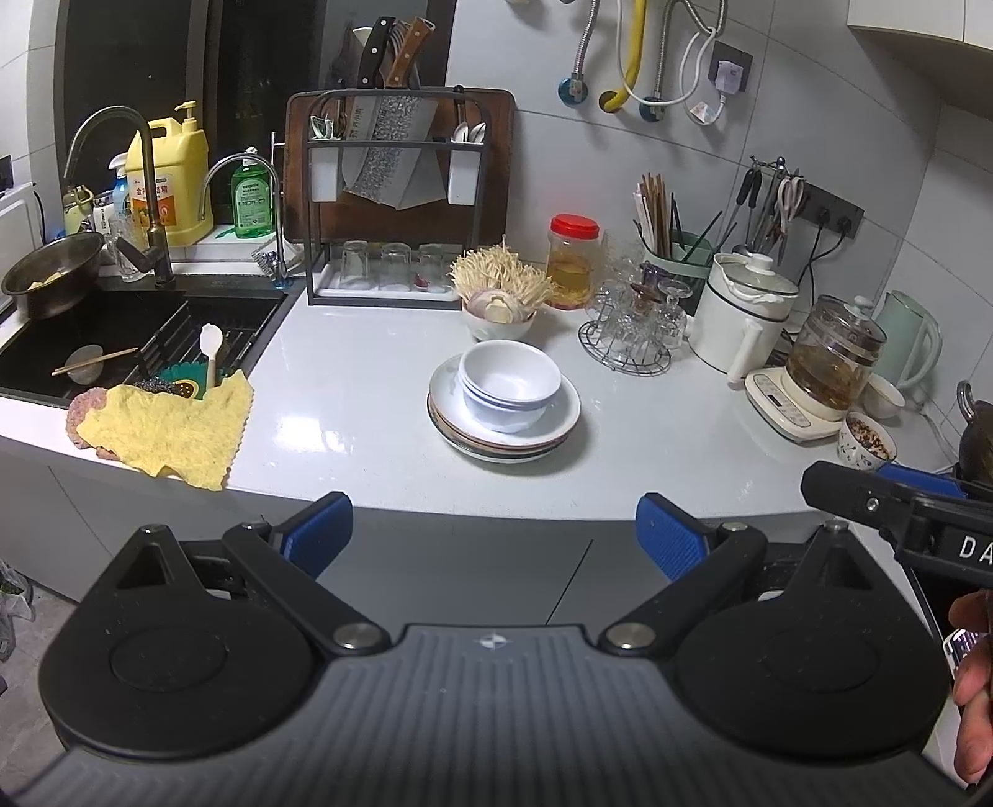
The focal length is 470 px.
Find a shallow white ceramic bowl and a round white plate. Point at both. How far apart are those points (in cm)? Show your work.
Shallow white ceramic bowl: pixel (508, 374), depth ≈ 60.2 cm
Round white plate: pixel (560, 418), depth ≈ 55.5 cm
Gap in the image plane ≈ 8.2 cm
Depth gap = 60.2 - 55.5 = 4.7 cm
Distance = sqrt(gap in the image plane^2 + depth gap^2) = sqrt(8.2^2 + 4.7^2) = 9.5 cm
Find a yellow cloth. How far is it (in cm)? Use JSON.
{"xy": [156, 432], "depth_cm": 47.0}
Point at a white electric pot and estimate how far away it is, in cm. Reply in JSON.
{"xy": [746, 303], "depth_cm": 69.7}
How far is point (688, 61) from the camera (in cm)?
66.3
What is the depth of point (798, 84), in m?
0.667
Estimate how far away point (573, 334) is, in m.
0.808
